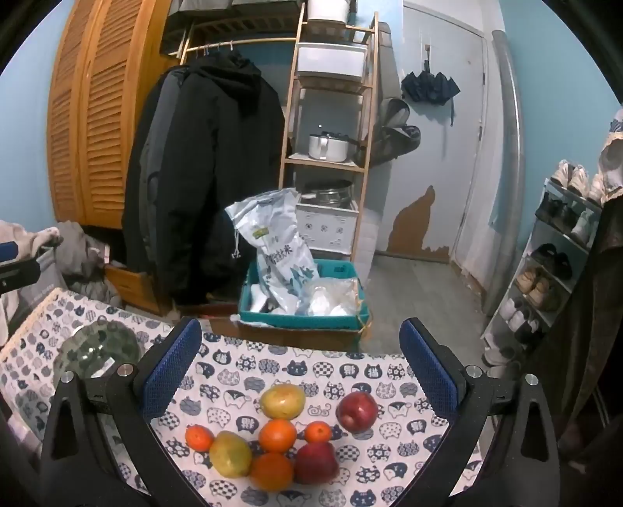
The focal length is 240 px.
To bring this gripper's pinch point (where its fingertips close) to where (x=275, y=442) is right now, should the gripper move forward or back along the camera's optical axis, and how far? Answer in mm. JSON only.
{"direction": "forward", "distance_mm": 140}

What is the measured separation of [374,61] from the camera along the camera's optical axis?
63.2 cm

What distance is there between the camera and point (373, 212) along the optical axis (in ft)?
3.763

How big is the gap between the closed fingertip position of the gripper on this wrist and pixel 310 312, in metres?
0.528

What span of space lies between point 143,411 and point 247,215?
593mm

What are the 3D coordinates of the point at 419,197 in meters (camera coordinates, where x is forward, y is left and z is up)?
(1.543, -0.850, 0.395)

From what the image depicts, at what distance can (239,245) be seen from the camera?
676 millimetres

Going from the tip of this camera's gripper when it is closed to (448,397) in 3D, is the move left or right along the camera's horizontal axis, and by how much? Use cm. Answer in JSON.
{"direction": "right", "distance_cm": 5.1}

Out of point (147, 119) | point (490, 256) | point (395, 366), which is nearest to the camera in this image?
point (395, 366)

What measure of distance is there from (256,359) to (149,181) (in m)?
0.581

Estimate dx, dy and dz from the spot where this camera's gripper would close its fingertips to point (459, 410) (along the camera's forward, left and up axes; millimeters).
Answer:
(-76, -51, -15)

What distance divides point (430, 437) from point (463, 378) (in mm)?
410

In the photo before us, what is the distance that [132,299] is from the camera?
3.054ft

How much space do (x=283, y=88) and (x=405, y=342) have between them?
1153 millimetres

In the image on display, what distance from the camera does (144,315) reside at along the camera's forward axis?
0.948 metres

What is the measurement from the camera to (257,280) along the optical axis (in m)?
0.775

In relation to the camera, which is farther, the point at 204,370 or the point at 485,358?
the point at 485,358

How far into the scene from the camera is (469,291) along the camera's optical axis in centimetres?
138.4

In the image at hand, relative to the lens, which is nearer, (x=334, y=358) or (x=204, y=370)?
(x=204, y=370)

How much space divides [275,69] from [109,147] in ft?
2.619

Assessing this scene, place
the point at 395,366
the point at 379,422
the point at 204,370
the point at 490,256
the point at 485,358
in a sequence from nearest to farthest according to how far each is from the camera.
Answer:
the point at 379,422 < the point at 204,370 < the point at 395,366 < the point at 485,358 < the point at 490,256

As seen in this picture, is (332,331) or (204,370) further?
(332,331)

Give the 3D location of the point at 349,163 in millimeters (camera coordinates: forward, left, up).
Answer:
(864, -183, 339)

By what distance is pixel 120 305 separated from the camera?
907 millimetres

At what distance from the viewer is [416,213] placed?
160.3 centimetres

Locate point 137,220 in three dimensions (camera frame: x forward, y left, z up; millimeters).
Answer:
(657, 540, 105)

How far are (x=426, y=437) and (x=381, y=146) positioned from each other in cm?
87.7
